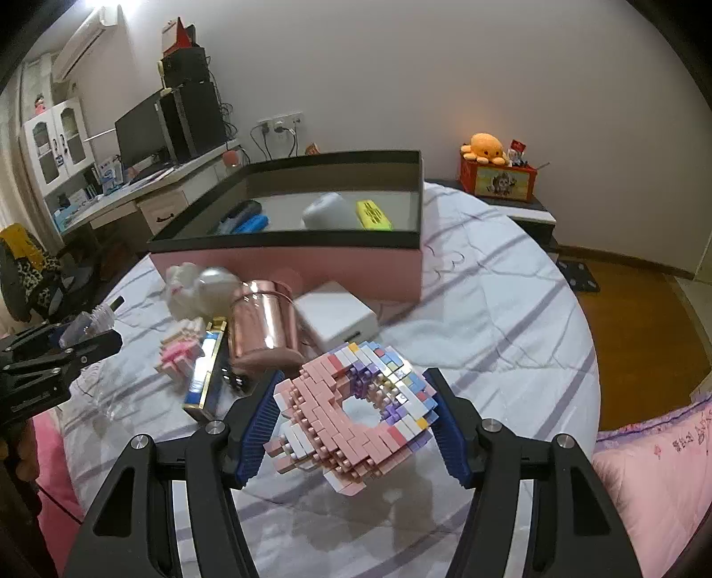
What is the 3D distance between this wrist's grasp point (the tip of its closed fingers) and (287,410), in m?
0.047

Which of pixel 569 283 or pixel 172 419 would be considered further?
pixel 569 283

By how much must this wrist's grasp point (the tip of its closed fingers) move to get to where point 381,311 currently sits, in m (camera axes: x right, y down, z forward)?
(0.021, -0.031, 0.067)

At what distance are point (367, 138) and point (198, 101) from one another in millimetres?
815

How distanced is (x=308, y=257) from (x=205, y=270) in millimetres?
87

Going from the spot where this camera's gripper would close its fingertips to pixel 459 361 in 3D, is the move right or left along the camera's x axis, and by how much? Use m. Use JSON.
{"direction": "right", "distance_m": 0.066}

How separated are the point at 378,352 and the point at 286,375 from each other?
0.279ft

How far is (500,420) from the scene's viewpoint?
124 millimetres

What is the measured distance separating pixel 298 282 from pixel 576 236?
1.729 meters

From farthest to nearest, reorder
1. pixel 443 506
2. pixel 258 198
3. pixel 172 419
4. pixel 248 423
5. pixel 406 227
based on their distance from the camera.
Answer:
pixel 258 198, pixel 406 227, pixel 172 419, pixel 443 506, pixel 248 423

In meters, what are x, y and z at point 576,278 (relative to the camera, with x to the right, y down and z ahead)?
(1.214, -0.141, 1.104)

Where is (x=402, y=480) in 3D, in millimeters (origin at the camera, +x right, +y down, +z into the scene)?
(25, 85, 111)

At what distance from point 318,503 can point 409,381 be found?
0.263 ft

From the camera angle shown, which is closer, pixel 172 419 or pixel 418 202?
pixel 172 419

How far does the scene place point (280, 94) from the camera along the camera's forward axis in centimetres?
97.1

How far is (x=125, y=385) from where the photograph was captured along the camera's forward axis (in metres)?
0.166

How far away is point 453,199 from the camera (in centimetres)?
31.5

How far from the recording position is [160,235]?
24.6 centimetres

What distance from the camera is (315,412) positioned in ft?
0.273

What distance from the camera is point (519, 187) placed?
92.6 cm

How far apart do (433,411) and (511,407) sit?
0.077m

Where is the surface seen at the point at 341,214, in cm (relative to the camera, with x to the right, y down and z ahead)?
(-0.8, -7.4, 21.6)

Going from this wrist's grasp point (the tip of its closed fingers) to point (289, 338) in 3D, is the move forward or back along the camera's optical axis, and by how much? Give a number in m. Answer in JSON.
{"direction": "forward", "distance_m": 0.023}

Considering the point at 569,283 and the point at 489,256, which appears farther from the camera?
the point at 569,283

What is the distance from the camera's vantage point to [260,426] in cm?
8.2

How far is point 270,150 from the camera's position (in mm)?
1183

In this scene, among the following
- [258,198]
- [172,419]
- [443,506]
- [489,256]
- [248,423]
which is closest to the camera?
[248,423]
